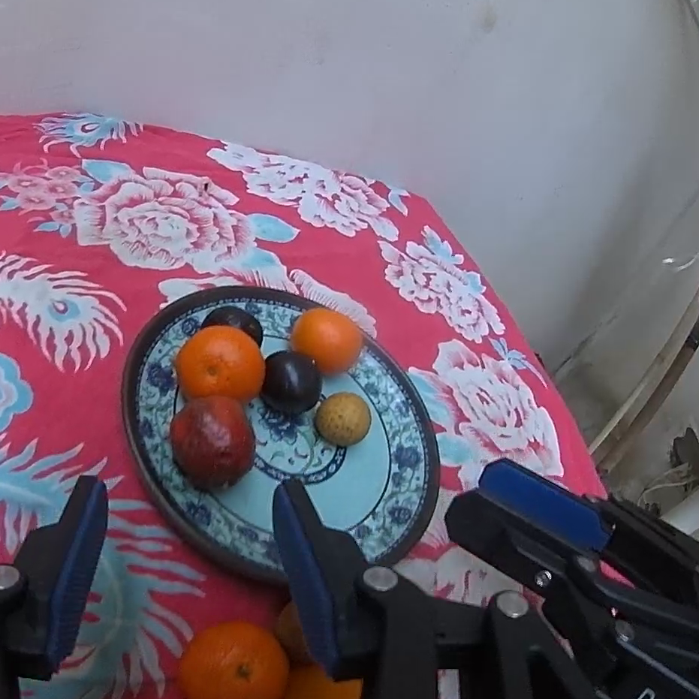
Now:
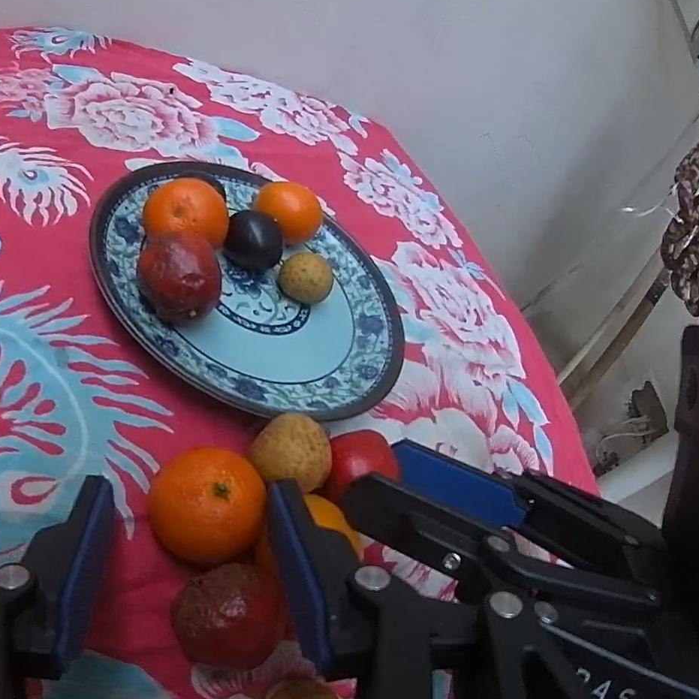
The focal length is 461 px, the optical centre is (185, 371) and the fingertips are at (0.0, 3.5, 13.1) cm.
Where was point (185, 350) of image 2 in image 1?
[217, 514]
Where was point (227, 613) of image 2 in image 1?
out of view
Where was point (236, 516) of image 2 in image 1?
[256, 692]
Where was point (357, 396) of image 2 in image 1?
[387, 547]
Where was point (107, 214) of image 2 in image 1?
[140, 363]
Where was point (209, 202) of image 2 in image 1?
[243, 354]
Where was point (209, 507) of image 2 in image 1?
[233, 687]
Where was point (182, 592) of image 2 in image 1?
out of view
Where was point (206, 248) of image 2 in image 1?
[239, 414]
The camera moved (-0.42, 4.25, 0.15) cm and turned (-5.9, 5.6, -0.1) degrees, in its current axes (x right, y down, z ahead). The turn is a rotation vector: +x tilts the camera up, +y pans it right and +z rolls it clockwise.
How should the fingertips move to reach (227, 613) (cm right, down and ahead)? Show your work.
Match in image 1: out of view, so can't triangulate
Estimated depth ≈ 10.2 cm
Right of the camera ≈ 1.0 cm
Down from the camera ≈ 6.0 cm
Offset = (right, down, depth) − fingertips = (1.0, 6.0, 10.2) − (0.0, 3.5, 13.1) = (1.0, 2.5, -2.9) cm
Between the fingers? maybe
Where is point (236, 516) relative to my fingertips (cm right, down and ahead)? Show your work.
Match in image 1: (256, 692)
Lens distortion: too large to triangulate
Estimated depth ≈ 11.6 cm
Right of the camera ≈ 1.3 cm
Down from the camera ≈ 3.8 cm
Offset = (right, down, depth) − fingertips = (1.3, 3.8, 11.6) − (0.0, 3.5, 13.1) = (1.3, 0.3, -1.5) cm
Between the fingers? yes
